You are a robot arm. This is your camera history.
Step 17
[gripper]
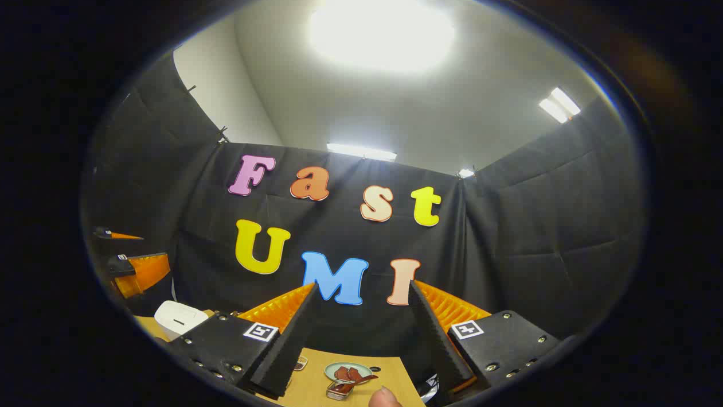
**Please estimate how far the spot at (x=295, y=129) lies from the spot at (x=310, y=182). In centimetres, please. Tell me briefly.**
Somewhere around 243.4 centimeters.

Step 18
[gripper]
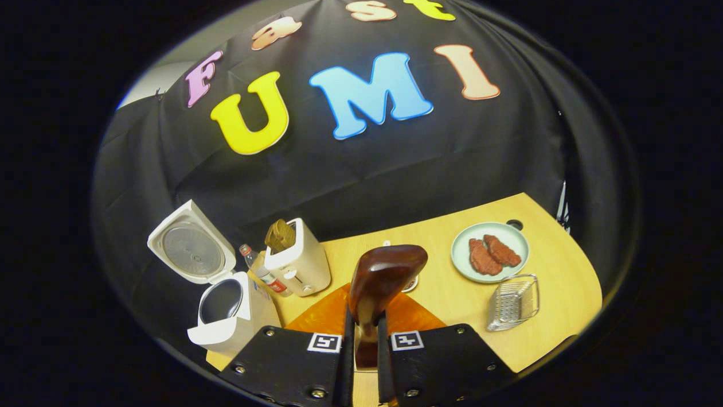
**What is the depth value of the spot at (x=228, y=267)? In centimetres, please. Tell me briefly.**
Roughly 38.2 centimeters.

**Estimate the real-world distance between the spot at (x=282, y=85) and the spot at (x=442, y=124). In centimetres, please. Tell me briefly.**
Roughly 55.6 centimeters.

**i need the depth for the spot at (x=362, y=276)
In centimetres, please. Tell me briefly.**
Depth: 7.2 centimeters.

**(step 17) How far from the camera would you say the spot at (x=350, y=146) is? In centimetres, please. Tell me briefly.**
Maybe 314.4 centimeters.

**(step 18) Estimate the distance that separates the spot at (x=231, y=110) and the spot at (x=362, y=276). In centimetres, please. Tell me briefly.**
It's about 75.4 centimeters.

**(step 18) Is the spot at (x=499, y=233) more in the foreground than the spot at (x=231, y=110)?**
Yes.

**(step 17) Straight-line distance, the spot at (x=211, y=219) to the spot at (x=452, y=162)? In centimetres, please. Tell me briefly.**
They're about 350.3 centimeters apart.

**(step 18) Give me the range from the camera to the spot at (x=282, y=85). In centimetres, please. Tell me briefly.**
The depth is 45.3 centimeters.

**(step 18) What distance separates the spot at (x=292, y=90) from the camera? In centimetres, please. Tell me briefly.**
That's 46.8 centimeters.

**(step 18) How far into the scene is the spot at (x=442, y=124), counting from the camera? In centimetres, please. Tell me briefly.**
It's 51.6 centimeters away.

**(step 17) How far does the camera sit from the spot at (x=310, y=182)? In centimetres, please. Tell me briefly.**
About 104.1 centimeters.

